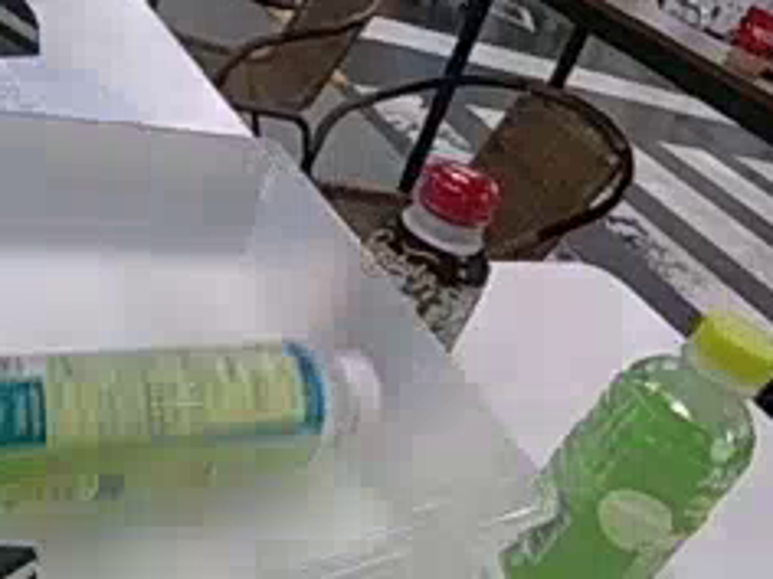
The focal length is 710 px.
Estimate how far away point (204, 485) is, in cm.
29.0
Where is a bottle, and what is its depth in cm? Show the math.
Position in the image: (646, 466)
Endpoints: (586, 420), (705, 517)
Size in pixels = sqrt((705 - 586)^2 + (517 - 420)^2) = 154 px
Actual size: about 5.8 cm
Distance from the camera = focal length * actual size / size in pixels = 710 * 5.8 / 154 = 26.7 cm
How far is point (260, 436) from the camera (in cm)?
27.9
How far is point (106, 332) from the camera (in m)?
0.364
